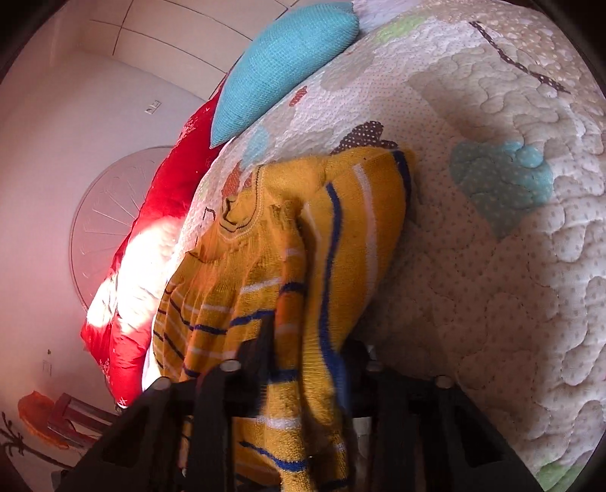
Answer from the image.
The segment joining point (330, 102) and the bedspread at (492, 265) has a length of 23.5cm.
The distance from the camera to the sweater at (341, 226) is 11.3cm.
The distance from the camera to the bedspread at (492, 265) is 7.0cm.
Looking through the camera, point (380, 203) is about 10.5cm away.
The camera sees point (458, 238) at a depth of 8.5cm.
